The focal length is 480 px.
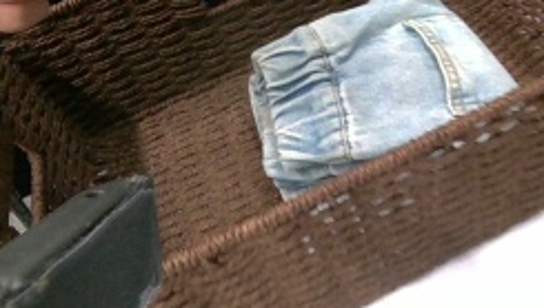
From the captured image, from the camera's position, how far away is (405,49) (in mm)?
304

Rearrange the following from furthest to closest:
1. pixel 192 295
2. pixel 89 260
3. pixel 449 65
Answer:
1. pixel 449 65
2. pixel 192 295
3. pixel 89 260

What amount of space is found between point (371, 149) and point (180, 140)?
201 millimetres

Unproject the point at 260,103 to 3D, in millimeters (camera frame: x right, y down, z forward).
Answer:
(-7, -38, 368)

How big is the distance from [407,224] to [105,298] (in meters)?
0.181

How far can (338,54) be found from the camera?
12.41 inches

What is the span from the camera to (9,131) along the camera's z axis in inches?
13.00

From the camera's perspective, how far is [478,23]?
1.286ft

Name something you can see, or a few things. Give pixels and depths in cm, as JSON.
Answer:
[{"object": "jeans", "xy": [369, 89], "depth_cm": 28.7}]

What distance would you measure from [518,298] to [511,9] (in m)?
0.247

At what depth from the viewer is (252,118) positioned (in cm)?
40.9

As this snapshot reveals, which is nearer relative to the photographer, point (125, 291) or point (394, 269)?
point (125, 291)

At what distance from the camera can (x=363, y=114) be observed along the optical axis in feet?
0.912

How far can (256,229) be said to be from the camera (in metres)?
0.195

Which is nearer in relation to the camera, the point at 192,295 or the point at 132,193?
the point at 132,193

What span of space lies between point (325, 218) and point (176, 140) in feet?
0.786

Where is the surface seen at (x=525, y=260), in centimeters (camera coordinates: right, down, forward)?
(14.8, 6.3, 26.4)

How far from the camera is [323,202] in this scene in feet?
0.645
